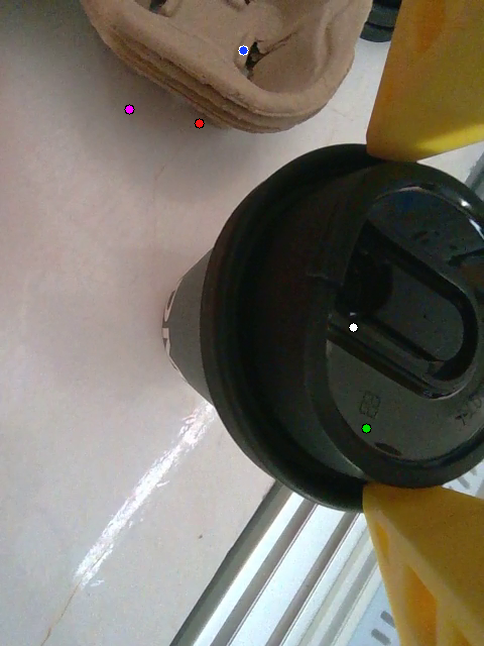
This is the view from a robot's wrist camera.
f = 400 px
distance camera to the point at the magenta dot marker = 0.182 meters
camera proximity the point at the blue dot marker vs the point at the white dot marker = the point at the white dot marker
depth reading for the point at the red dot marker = 0.196 meters
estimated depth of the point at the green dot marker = 0.079 meters
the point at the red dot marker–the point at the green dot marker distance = 0.174 meters
